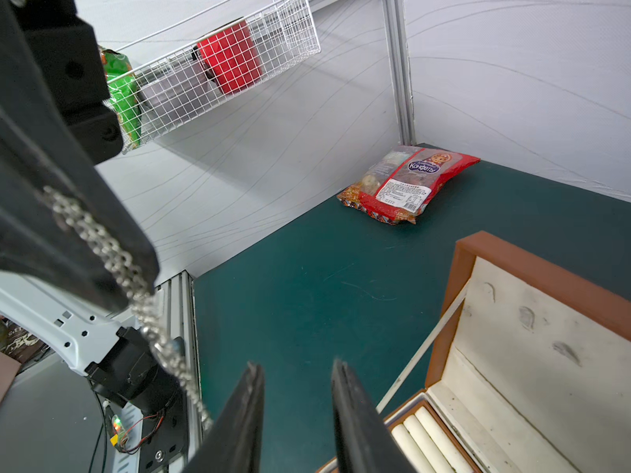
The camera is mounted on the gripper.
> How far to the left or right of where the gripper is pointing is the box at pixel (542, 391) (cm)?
right 17.3
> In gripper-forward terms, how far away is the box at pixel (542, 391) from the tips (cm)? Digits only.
5.8
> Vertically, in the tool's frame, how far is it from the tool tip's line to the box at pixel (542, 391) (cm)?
down 9.0
